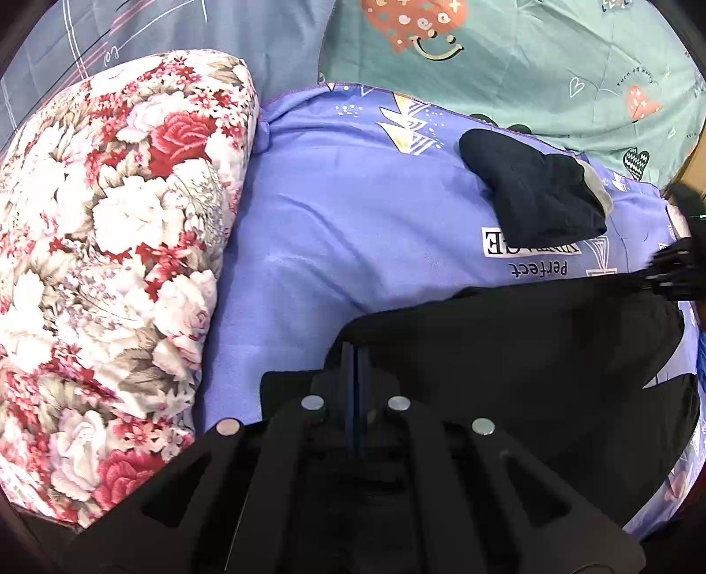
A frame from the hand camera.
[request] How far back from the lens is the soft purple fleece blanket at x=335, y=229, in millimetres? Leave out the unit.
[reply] 276
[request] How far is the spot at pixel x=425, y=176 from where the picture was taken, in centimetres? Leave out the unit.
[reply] 30
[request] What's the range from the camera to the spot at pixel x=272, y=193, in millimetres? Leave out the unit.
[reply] 301
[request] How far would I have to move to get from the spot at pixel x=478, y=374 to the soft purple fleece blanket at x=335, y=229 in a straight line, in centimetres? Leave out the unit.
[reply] 19
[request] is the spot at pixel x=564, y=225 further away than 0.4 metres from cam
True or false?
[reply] False.
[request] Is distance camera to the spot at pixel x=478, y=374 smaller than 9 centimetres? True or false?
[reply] False.
